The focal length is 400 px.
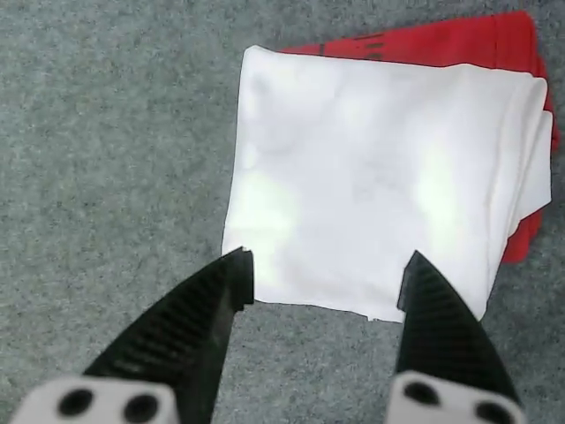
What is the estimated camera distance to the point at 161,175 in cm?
27.3

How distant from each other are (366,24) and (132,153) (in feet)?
0.565

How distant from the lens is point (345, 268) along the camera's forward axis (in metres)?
0.218

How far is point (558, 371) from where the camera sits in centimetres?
26.3

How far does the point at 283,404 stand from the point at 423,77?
0.231 meters

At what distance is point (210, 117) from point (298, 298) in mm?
131

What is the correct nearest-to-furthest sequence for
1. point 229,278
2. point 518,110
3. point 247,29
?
point 229,278, point 518,110, point 247,29

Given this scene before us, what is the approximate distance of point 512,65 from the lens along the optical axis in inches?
8.57

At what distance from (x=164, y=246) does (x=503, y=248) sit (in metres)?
0.208

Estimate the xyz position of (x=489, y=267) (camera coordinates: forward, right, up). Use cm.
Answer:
(20.9, 11.0, -3.1)

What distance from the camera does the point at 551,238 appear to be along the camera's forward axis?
0.254 metres

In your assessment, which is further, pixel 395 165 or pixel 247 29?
pixel 247 29

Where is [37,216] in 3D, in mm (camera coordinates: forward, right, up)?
(287, -171, -7)

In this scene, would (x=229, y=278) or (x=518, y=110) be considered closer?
(x=229, y=278)

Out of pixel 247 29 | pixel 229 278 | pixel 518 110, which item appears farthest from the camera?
pixel 247 29

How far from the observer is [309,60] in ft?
0.729

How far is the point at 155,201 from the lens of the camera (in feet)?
0.903

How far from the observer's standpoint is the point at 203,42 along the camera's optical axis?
25.9cm

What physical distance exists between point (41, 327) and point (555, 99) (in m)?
0.380

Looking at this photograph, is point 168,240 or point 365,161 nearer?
point 365,161

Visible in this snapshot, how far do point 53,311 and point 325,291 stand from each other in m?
0.207

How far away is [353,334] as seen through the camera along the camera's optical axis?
0.890 feet

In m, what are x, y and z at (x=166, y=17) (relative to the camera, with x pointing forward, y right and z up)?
(0.259, -0.071, 0.122)
